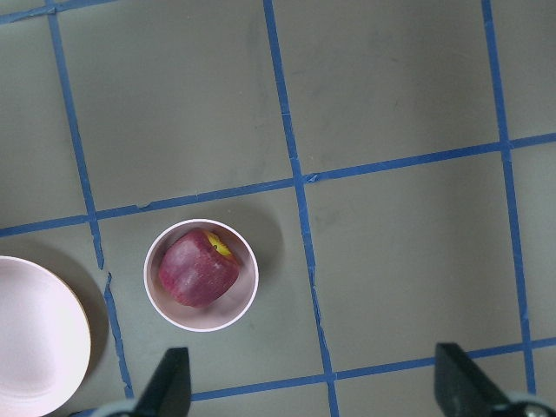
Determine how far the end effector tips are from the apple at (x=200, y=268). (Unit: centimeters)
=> Roughly 27.0 cm.
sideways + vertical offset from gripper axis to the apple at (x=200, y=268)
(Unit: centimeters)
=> 9.6 cm to the left, 2.9 cm down.
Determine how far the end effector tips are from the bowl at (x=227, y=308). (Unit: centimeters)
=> Roughly 29.8 cm.
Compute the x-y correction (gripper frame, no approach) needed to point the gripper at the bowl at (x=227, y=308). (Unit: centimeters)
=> 7.3 cm to the left, 8.1 cm down.
